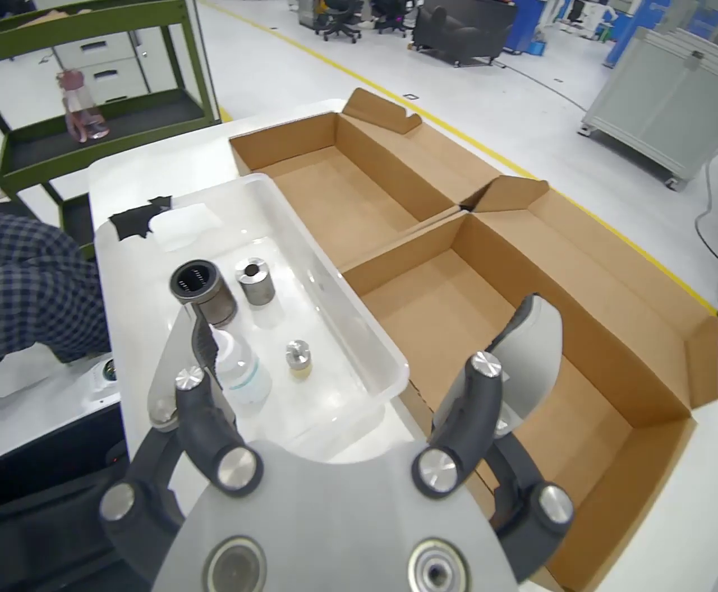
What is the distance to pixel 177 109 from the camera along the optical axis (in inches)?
39.79

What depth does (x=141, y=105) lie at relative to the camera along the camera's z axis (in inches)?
39.49

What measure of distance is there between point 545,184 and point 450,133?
1825mm

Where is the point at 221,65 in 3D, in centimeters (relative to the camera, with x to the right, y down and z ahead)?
(-122.6, -211.7, 249.3)

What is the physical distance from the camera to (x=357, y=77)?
2535 mm

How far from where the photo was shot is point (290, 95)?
216.1 centimetres

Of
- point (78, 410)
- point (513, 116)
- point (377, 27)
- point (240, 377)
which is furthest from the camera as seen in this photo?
point (377, 27)

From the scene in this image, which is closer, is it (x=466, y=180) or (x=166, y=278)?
(x=166, y=278)

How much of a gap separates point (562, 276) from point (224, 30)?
4.788 m

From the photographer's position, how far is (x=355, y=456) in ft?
0.853

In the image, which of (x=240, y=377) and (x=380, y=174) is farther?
(x=380, y=174)

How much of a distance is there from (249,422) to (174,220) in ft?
0.810

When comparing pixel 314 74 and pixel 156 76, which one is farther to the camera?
pixel 314 74

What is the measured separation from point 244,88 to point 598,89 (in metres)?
4.604

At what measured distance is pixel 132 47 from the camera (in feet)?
4.364

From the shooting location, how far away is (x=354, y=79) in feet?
8.189

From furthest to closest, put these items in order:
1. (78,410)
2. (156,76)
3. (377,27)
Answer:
(377,27) > (156,76) > (78,410)

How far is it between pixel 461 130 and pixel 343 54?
196.7 centimetres

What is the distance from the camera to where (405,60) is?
303.8cm

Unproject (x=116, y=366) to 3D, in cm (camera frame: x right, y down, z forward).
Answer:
(-17.7, 6.4, 19.9)

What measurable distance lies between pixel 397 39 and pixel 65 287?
4.870 metres

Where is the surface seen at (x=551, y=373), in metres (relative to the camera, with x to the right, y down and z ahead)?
(0.063, 0.028, 0.079)

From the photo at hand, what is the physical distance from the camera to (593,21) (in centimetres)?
464.5
